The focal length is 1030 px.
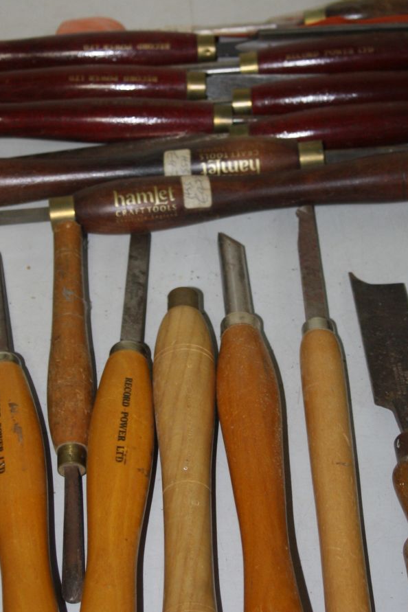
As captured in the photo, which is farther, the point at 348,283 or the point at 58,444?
the point at 348,283

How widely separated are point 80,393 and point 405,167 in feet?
1.00

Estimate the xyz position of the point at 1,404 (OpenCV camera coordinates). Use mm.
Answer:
(-125, 60, 635)

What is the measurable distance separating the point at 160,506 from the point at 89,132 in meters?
0.34

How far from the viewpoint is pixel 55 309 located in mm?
703

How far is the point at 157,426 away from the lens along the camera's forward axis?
0.62 metres

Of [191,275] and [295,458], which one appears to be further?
[191,275]

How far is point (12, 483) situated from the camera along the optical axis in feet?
1.95

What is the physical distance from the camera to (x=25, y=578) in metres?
0.56

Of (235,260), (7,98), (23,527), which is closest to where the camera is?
(23,527)

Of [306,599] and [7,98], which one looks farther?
[7,98]

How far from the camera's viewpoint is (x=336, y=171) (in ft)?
2.51

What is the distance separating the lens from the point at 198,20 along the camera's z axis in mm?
997

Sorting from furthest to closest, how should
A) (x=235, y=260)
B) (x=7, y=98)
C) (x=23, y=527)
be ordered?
(x=7, y=98) → (x=235, y=260) → (x=23, y=527)

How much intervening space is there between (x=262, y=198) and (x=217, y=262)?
60 mm

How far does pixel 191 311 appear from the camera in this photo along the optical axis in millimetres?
677

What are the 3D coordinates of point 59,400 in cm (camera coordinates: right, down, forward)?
(-9, 6, 64)

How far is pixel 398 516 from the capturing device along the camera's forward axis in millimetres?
612

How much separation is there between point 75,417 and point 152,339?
0.10m

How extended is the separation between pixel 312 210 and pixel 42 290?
0.21 meters

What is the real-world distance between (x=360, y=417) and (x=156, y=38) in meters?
0.42

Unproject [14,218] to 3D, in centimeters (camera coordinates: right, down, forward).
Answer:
(-14, -7, 76)

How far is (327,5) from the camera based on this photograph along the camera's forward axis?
3.16ft
